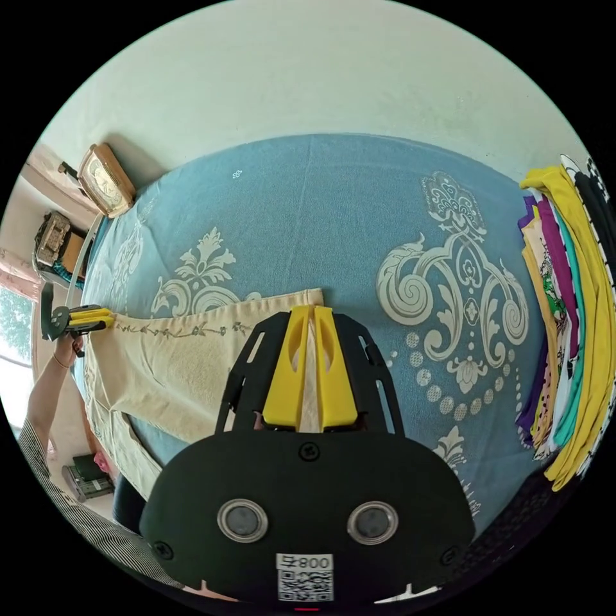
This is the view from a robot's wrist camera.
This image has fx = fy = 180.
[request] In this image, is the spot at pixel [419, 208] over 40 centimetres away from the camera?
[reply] no
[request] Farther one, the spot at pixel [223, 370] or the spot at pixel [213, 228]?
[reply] the spot at pixel [213, 228]
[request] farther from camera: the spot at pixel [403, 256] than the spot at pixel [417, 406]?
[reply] yes
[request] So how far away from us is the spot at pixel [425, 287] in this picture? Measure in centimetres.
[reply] 17.6 centimetres
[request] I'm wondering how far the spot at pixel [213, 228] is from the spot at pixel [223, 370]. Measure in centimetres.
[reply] 22.3 centimetres
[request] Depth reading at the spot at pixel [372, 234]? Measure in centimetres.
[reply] 19.9 centimetres
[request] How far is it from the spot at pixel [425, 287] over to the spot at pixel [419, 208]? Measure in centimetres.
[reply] 11.4 centimetres
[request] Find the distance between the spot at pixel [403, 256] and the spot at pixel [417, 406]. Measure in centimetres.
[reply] 16.6 centimetres
